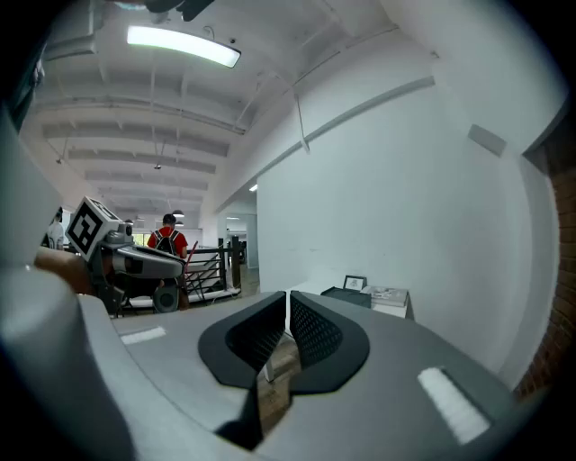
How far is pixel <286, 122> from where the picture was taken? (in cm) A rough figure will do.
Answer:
140 cm
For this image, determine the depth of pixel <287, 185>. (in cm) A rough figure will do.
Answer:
143 cm
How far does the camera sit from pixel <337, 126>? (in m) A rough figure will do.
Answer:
0.97 m
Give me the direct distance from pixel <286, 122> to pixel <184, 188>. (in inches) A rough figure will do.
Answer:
209 in
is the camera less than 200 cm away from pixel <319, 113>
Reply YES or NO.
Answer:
YES
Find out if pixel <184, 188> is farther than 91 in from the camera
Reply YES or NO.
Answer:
YES
